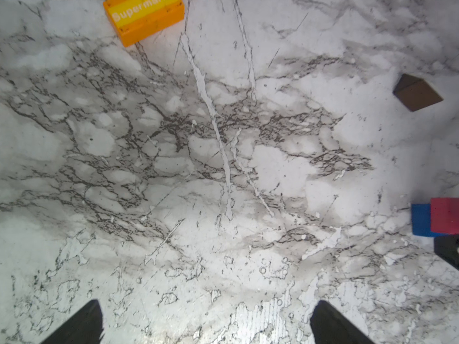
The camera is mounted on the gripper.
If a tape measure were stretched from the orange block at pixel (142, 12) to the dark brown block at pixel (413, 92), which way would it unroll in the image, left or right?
right
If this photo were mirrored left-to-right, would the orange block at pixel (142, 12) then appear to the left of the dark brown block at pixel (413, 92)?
no
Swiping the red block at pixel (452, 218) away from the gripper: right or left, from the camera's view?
right
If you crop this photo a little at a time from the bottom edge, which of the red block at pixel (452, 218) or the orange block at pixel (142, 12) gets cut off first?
the red block
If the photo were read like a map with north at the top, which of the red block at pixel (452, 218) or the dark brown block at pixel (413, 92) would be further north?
the dark brown block
